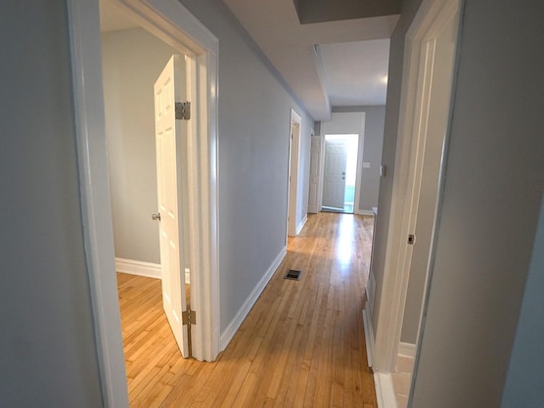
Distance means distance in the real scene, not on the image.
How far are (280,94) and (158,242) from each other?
216cm

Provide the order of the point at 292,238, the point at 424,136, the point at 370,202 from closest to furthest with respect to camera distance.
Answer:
the point at 424,136
the point at 292,238
the point at 370,202

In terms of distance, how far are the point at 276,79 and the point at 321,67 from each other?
0.67 m

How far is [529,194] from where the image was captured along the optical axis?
425mm

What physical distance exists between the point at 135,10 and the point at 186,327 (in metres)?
1.74

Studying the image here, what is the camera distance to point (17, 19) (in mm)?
585

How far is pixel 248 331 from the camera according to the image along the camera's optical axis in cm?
208

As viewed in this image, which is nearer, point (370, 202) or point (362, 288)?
point (362, 288)

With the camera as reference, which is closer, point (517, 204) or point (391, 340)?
point (517, 204)

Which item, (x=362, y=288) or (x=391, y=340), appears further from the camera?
(x=362, y=288)

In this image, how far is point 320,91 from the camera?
357 centimetres

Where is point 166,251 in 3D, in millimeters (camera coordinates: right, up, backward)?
(-796, -363, -1946)

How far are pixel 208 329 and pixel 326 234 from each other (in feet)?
11.6

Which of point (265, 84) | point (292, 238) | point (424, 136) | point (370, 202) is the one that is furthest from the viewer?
point (370, 202)

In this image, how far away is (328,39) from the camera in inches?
78.8

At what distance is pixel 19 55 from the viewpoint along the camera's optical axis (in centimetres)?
59

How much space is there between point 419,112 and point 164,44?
234cm

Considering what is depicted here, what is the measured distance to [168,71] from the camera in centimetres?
155

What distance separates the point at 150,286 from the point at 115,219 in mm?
849

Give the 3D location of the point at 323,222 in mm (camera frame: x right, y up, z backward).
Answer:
(1161, -421, -5843)

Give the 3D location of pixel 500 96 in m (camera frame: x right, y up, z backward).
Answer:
(0.47, 0.22, -0.54)

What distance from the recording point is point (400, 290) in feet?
5.05

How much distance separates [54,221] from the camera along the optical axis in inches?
27.3
